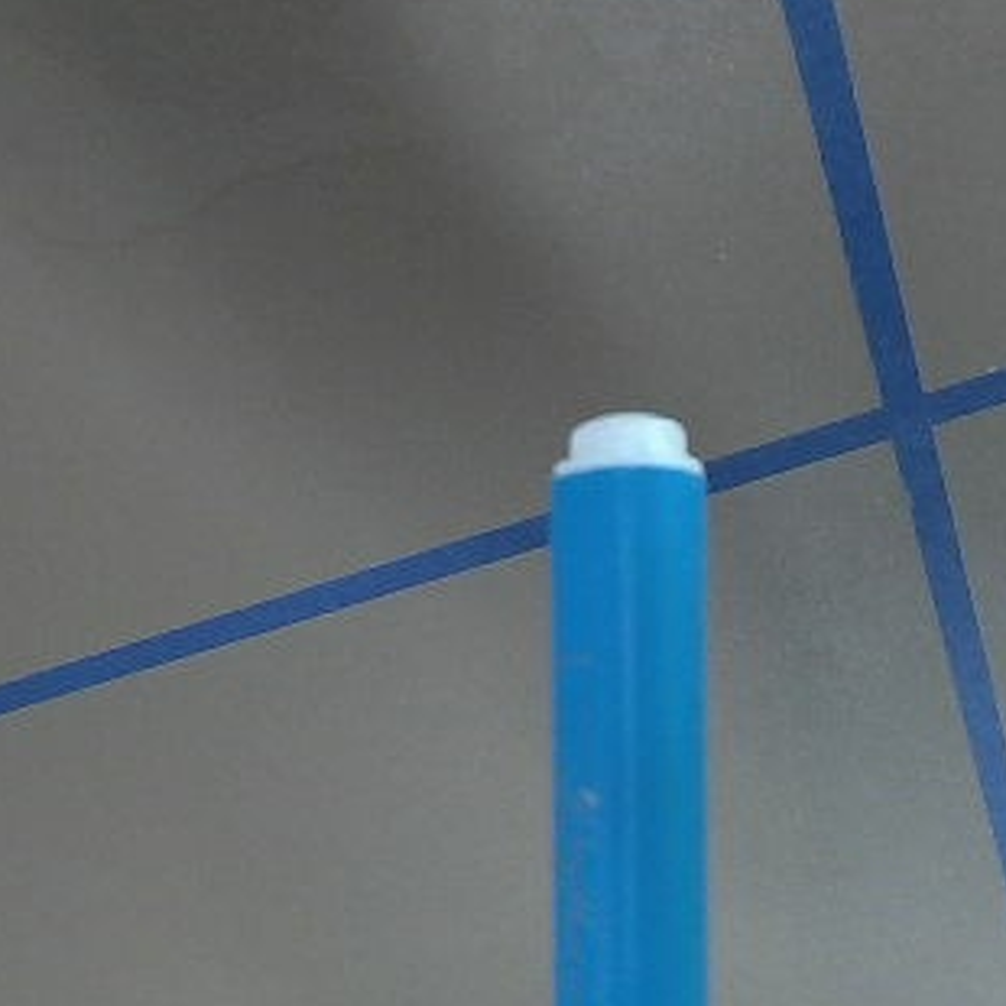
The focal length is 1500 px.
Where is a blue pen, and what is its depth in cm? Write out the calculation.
Position in the image: (624, 501)
Edge pixels: (557, 898), (706, 896)
Size in the image = √((706 − 557)² + (898 − 896)²) = 149 px
True size ≈ 1.3 cm
Distance from the camera = focal length × true size ÷ size in the image = 1500 × 1.3 ÷ 149 = 13.1 cm
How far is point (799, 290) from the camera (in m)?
0.353
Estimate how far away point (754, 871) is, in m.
0.487
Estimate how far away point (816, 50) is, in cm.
31.6
